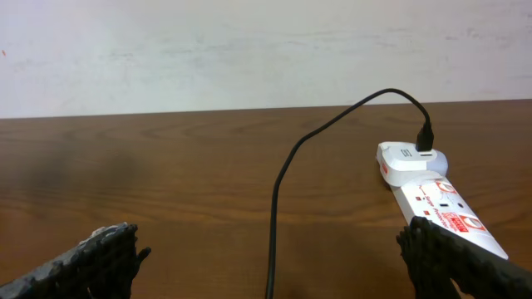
> Should the TCP slide left or right to align with the white adapter @ (412, 169)?
right
> how far till the fingertips are even with the white adapter @ (412, 169)
I need it in metres. Just the number.
0.204
